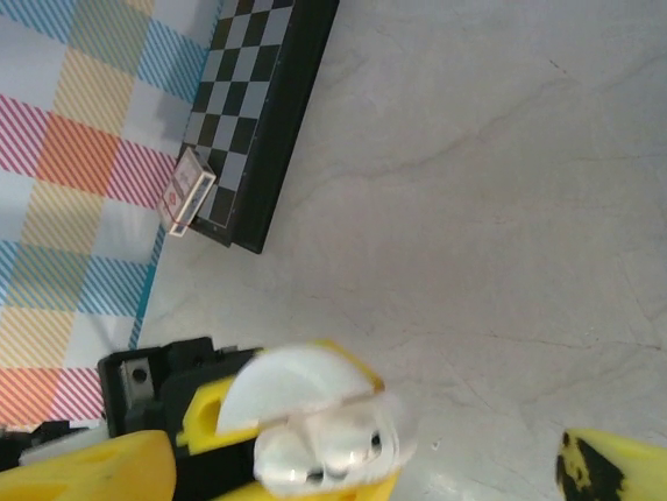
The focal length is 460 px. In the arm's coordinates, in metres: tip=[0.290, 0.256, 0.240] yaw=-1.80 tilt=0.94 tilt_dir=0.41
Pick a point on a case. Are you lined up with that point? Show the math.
Case: at (298, 390)
Where the gripper would land if lowered straight down: (613, 415)
Gap right in the picture ~ -0.026 m
Gap up in the picture ~ 0.012 m
Picture right, in the arm's axes = (cos(yaw), sin(yaw)) = (cos(-1.80), sin(-1.80)) = (-0.227, -0.974)
Picture up, in the arm's axes = (-sin(yaw), cos(yaw)) = (0.974, -0.227)
Move = gap right * picture right + gap up * picture up = -0.026 * (-0.227, -0.974) + 0.012 * (0.974, -0.227) = (0.018, 0.023) m
Goal = tip + move = (0.290, 0.256) + (0.018, 0.023) = (0.308, 0.279) m
Length of the move = sqrt(0.018**2 + 0.023**2) = 0.029 m
Lined up (within 0.02 m)? 0.029 >= 0.02, so no
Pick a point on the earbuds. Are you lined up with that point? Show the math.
Earbuds: at (327, 449)
Where the gripper would land if lowered straight down: (613, 415)
Gap right in the picture ~ -0.025 m
Gap up in the picture ~ -0.002 m
Picture right, in the arm's axes = (cos(yaw), sin(yaw)) = (cos(-1.80), sin(-1.80)) = (-0.227, -0.974)
Picture up, in the arm's axes = (-sin(yaw), cos(yaw)) = (0.974, -0.227)
Move = gap right * picture right + gap up * picture up = -0.025 * (-0.227, -0.974) + (-0.002) * (0.974, -0.227) = (0.004, 0.025) m
Goal = tip + move = (0.290, 0.256) + (0.004, 0.025) = (0.294, 0.281) m
Length of the move = sqrt(0.004**2 + 0.025**2) = 0.025 m
Lined up (within 0.02 m)? 0.025 >= 0.02, so no
